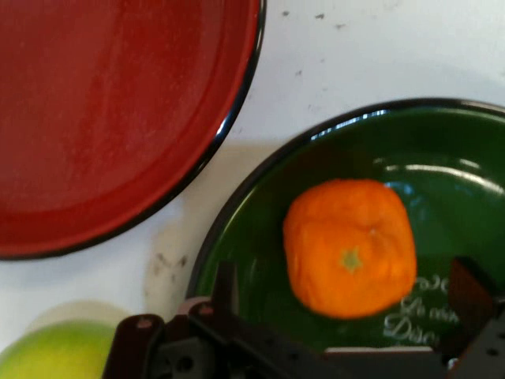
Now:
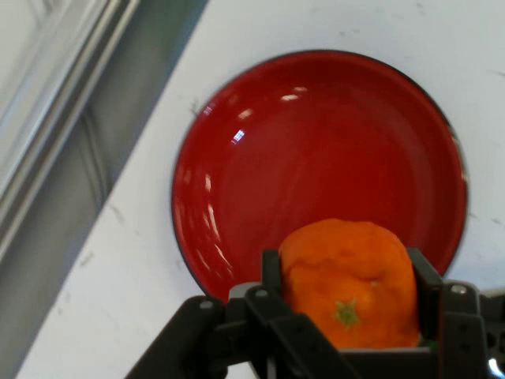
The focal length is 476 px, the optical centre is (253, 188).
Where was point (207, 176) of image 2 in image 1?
out of view
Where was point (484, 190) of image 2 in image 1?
out of view
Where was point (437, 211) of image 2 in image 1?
[226, 16]
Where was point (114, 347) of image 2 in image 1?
out of view
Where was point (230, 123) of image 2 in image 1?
out of view
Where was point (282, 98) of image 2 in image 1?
out of view
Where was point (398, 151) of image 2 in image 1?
out of view
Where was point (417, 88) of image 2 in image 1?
out of view
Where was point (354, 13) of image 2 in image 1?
out of view
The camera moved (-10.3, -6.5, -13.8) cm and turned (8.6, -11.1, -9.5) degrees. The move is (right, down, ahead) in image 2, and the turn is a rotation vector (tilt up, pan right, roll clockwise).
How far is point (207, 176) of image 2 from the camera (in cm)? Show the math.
In image 1: out of view, so can't triangulate
Depth by eye ≈ 44.5 cm
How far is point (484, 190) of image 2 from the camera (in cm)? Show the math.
In image 1: out of view, so can't triangulate
Depth by eye ≈ 39.5 cm
